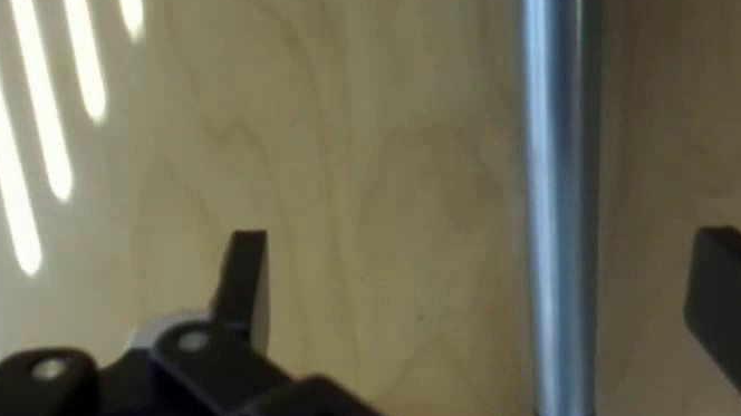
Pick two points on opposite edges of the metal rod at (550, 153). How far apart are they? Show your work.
Physical size ≈ 2.0 cm
Edges: (523, 153), (598, 153)
Size in the image = 598 − 523 = 75 px
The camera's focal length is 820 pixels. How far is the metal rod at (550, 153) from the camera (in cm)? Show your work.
Distance = focal length × physical size / size in the image = 820 × 2.0 / 75 = 21.9 cm
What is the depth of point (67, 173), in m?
0.276
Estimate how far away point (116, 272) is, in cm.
28.8
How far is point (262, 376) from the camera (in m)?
0.108
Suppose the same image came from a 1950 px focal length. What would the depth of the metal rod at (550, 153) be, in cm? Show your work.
Distance = focal length × physical size / size in the image = 1950 × 2.0 / 75 = 52.0 cm
